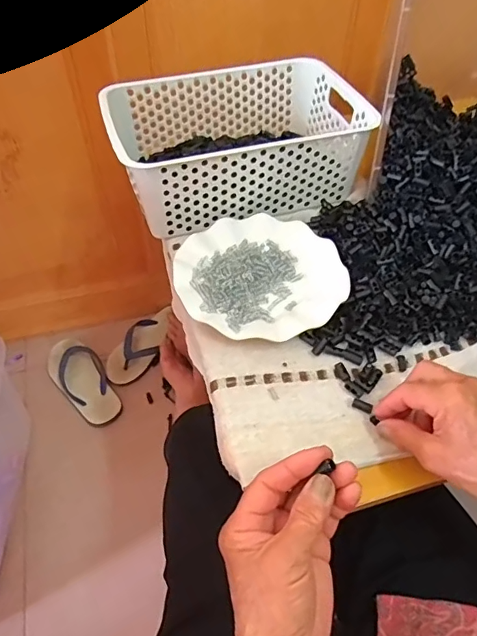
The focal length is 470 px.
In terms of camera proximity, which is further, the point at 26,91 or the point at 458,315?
the point at 26,91

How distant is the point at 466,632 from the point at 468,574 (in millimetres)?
47

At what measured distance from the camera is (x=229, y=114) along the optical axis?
673 mm

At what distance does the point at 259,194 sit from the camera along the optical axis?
0.566 m

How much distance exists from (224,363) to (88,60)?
52.9 centimetres

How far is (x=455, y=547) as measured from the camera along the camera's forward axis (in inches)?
17.23

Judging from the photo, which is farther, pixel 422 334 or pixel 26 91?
pixel 26 91

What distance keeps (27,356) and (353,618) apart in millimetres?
854

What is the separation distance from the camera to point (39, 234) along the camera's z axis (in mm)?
904

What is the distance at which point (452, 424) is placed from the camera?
1.118 ft

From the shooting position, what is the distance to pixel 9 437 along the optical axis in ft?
2.938

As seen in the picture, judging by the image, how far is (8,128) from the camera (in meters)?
0.730

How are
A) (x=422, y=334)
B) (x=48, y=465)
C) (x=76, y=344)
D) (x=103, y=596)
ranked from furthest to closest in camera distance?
(x=76, y=344) → (x=48, y=465) → (x=103, y=596) → (x=422, y=334)

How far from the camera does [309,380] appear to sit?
1.488 feet

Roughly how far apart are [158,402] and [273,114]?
596mm

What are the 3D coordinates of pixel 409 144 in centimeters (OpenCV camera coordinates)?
(19.9, -20.2, 54.9)

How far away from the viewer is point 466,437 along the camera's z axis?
1.095ft

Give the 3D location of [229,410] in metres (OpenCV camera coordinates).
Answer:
(-0.009, 0.085, 0.434)

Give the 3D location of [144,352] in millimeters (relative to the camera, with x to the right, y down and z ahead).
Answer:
(-205, 76, 1031)

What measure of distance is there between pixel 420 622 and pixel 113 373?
75.0 cm

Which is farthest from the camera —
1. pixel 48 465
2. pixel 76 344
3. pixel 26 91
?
pixel 76 344

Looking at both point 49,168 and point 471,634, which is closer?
point 471,634

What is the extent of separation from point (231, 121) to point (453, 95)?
44.6 centimetres
